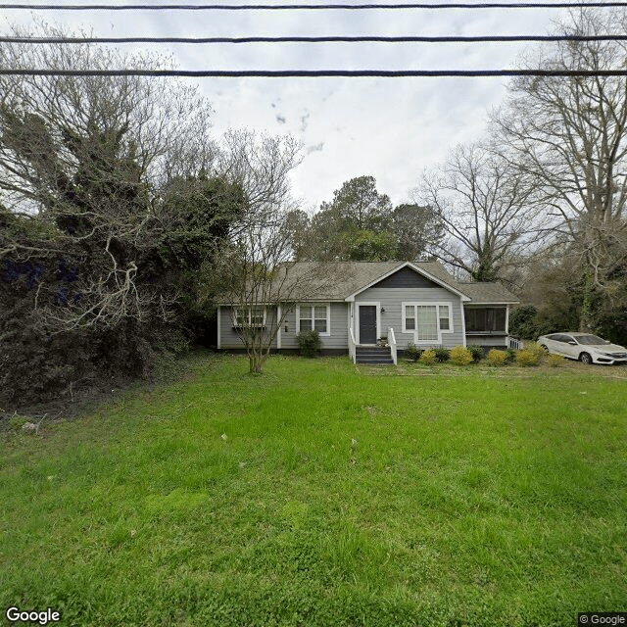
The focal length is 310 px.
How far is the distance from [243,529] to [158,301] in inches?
319

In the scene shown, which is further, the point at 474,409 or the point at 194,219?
the point at 194,219

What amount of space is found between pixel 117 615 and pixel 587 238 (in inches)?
730

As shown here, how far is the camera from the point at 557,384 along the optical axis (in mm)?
8930

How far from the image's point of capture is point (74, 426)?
5867 mm

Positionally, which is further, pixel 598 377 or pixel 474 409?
pixel 598 377

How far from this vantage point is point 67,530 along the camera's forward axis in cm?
307

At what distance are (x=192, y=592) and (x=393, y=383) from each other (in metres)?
7.19

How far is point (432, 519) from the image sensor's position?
126 inches

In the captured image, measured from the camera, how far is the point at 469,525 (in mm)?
3076

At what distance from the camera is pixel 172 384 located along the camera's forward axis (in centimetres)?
884

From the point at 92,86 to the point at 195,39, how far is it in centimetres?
653

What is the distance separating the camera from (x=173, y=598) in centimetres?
237

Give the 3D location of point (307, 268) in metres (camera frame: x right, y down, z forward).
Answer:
(-0.23, -1.62, 11.38)

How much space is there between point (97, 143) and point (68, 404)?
20.3 feet

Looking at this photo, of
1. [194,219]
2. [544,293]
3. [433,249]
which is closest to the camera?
[194,219]

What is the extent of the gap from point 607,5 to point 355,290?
11173mm

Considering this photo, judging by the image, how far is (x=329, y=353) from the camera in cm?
1474

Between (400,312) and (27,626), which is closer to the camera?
(27,626)

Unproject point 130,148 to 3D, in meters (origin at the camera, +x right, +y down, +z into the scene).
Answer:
(-4.92, -4.44, 8.41)

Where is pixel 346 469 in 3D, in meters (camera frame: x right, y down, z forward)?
(0.44, 2.07, 4.14)

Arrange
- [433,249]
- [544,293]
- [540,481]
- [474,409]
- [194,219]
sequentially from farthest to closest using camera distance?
[433,249]
[544,293]
[194,219]
[474,409]
[540,481]

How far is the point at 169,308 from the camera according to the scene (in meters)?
10.5
